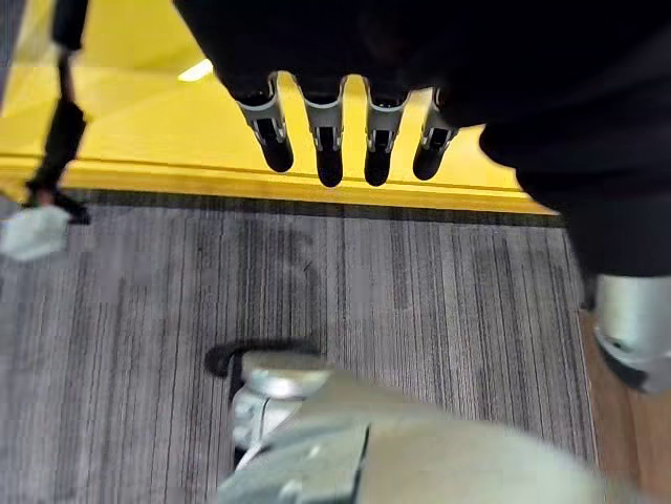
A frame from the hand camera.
<question>Please report the distance between the lens and the surface at (129, 201). Answer in a sentence.</question>
<answer>It's roughly 57.4 centimeters from the lens.</answer>
<question>Which is more close to camera, the surface at (457, 482) or the surface at (124, 356)? Tell me briefly.</question>
<answer>The surface at (457, 482), it seems.</answer>
<question>Work out which of the surface at (135, 320) and the surface at (522, 268) is closer to the camera. Answer in a sentence.</question>
<answer>The surface at (135, 320) is nearer the lens.</answer>
<question>Which is further off, the surface at (541, 311) or the surface at (104, 268)? Tell me briefly.</question>
<answer>The surface at (541, 311).</answer>
